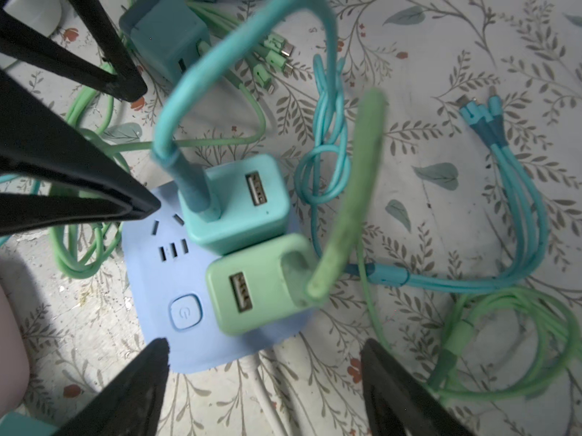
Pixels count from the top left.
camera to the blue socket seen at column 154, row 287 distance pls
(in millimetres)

125 millimetres

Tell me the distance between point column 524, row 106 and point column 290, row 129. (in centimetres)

17.1 centimetres

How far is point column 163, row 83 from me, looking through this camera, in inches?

6.7 inches

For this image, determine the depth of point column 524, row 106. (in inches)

7.7 inches

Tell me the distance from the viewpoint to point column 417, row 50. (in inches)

7.6 inches

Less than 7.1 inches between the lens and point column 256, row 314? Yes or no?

Yes

